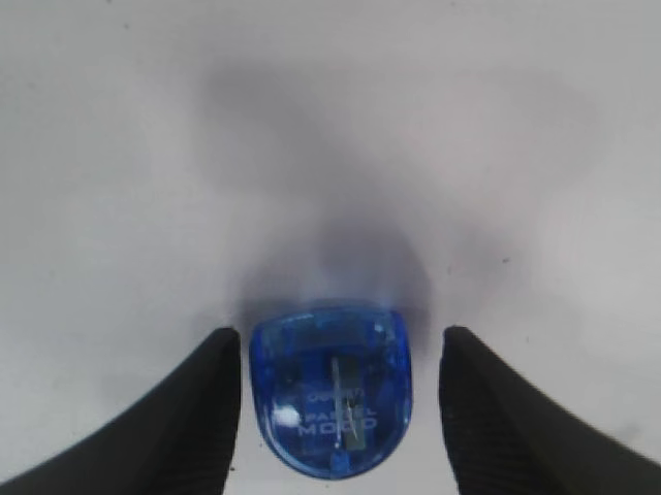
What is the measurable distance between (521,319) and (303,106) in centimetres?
7.5

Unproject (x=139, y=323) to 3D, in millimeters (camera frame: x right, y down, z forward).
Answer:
(-46, 22, 122)

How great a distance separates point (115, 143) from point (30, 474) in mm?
65

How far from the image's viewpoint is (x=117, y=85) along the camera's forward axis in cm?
10.3

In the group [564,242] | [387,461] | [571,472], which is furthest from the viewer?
[387,461]

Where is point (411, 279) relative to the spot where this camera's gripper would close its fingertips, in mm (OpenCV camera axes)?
(17, -20, 2)

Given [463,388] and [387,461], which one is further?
[387,461]

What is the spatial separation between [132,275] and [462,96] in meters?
0.084

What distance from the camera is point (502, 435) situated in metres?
0.082

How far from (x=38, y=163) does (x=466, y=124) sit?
91mm

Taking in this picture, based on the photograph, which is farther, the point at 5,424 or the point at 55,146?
the point at 5,424

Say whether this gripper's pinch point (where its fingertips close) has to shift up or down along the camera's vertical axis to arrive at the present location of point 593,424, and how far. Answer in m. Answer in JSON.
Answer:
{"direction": "down", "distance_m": 0.022}

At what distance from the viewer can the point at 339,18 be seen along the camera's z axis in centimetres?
10.1

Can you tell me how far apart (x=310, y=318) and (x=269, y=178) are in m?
0.032

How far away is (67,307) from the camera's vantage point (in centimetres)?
12.0

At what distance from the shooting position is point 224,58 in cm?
10.3

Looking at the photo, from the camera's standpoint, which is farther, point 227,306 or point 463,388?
point 227,306

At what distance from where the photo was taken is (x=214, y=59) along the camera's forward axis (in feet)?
0.337

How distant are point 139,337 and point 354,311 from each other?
0.174 feet

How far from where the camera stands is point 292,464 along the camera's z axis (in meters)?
0.116

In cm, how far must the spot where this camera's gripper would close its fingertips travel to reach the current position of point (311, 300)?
1.6

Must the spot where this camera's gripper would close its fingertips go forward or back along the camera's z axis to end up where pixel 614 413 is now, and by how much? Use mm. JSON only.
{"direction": "forward", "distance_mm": 20}

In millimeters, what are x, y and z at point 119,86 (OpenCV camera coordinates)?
(-43, -29, 103)

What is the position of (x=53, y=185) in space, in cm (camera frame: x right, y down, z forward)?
(-5.9, -1.0, 10.9)

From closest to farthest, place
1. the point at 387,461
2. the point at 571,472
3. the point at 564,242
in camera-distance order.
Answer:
the point at 571,472
the point at 564,242
the point at 387,461

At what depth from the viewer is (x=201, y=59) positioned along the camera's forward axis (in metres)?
0.102

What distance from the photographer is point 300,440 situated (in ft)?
0.371
